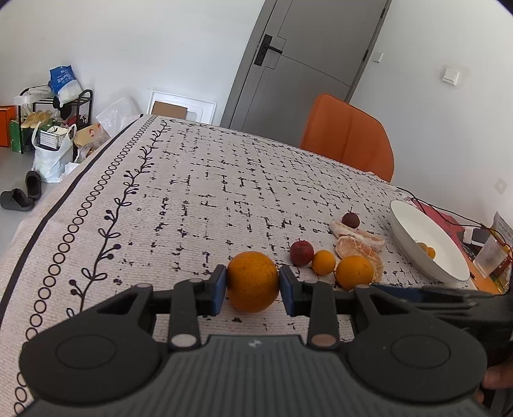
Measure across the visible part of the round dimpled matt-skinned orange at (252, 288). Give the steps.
Actual size ≈ 4.2 cm
Endpoints: (251, 251), (254, 313)
Size in the image = √((254 - 251)² + (313 - 251)²) = 62 px
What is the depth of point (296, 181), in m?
0.38
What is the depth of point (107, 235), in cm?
17.2
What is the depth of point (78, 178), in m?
0.21
